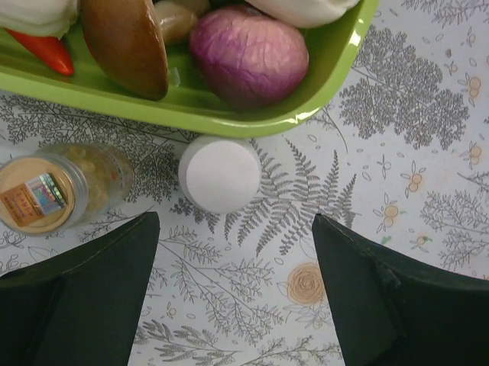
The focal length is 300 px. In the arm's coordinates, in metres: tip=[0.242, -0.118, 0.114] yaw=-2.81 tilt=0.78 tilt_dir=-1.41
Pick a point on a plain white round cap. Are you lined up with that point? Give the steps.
Plain white round cap: pixel (221, 173)
Where the gripper would land if it went straight down: (232, 217)
Error right in the picture ≈ -0.007 m
Error up in the picture ≈ 0.023 m
Picture right, in the arm's axes = (cos(yaw), sin(yaw)) = (cos(-2.81), sin(-2.81)) = (-0.946, -0.326)
Picture up, in the arm's axes = (-sin(yaw), cos(yaw)) = (0.326, -0.946)
Move = error right × picture right + error up × picture up = -0.007 × (-0.946, -0.326) + 0.023 × (0.326, -0.946) = (0.014, -0.019) m
Goal = tip + move = (0.242, -0.118) + (0.014, -0.019) = (0.256, -0.137) m
Distance to move = √(0.014² + (-0.019)²) = 0.024 m
Lined up (within 0.02 m)? 0.024 ≥ 0.02, so no
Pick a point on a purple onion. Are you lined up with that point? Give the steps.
Purple onion: pixel (248, 53)
Where the gripper would land if it went straight down: (232, 217)
Error right in the picture ≈ 0.009 m
Error up in the picture ≈ 0.087 m
Picture right, in the arm's axes = (cos(yaw), sin(yaw)) = (cos(-2.81), sin(-2.81)) = (-0.946, -0.326)
Picture up, in the arm's axes = (-sin(yaw), cos(yaw)) = (0.326, -0.946)
Move = error right × picture right + error up × picture up = 0.009 × (-0.946, -0.326) + 0.087 × (0.326, -0.946) = (0.020, -0.085) m
Goal = tip + move = (0.242, -0.118) + (0.020, -0.085) = (0.262, -0.203) m
Distance to move = √(0.020² + (-0.085)²) = 0.087 m
Lined up (within 0.02 m)? 0.087 ≥ 0.02, so no
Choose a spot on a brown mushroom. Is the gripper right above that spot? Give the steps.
Brown mushroom: pixel (126, 42)
Where the gripper would land if it went straight down: (232, 217)
Error right in the picture ≈ -0.056 m
Error up in the picture ≈ 0.093 m
Picture right, in the arm's axes = (cos(yaw), sin(yaw)) = (cos(-2.81), sin(-2.81)) = (-0.946, -0.326)
Picture up, in the arm's axes = (-sin(yaw), cos(yaw)) = (0.326, -0.946)
Move = error right × picture right + error up × picture up = -0.056 × (-0.946, -0.326) + 0.093 × (0.326, -0.946) = (0.083, -0.070) m
Goal = tip + move = (0.242, -0.118) + (0.083, -0.070) = (0.325, -0.188) m
Distance to move = √(0.083² + (-0.070)²) = 0.109 m
Lined up (within 0.02 m)? 0.109 ≥ 0.02, so no
